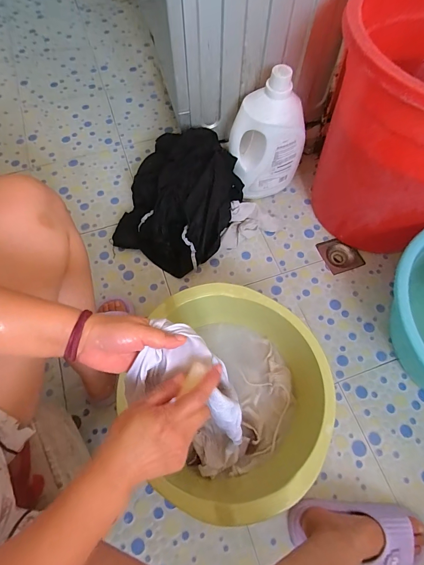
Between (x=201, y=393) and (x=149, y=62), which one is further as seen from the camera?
(x=149, y=62)

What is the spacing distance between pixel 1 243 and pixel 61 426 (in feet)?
1.072

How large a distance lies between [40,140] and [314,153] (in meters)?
0.893

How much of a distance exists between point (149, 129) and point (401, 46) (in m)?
0.742

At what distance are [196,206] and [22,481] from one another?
62.1cm

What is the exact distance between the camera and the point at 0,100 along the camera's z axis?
1.126m

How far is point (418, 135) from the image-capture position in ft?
1.663

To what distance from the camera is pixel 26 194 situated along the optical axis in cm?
44.3

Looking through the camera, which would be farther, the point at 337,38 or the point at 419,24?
the point at 337,38

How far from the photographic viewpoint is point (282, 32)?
2.326 ft

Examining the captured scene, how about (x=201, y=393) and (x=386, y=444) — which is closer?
(x=201, y=393)

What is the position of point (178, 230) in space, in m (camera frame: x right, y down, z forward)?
(-0.088, -0.135, 0.813)

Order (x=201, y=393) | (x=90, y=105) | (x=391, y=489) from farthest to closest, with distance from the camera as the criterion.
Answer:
1. (x=90, y=105)
2. (x=391, y=489)
3. (x=201, y=393)

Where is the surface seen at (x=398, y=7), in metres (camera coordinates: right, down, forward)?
(0.370, -0.547, 0.622)

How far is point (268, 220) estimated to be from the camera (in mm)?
901

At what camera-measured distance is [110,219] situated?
0.913 metres

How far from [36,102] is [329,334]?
1.262m

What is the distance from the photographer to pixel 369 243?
0.821 metres

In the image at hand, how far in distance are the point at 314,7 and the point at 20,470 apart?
103.5 cm

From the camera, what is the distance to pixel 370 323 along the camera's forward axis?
0.771 metres

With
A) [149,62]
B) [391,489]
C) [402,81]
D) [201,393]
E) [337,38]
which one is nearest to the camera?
[201,393]

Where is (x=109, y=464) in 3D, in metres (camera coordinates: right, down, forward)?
(-0.097, 0.173, 0.297)

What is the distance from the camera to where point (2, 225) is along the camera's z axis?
1.396 feet
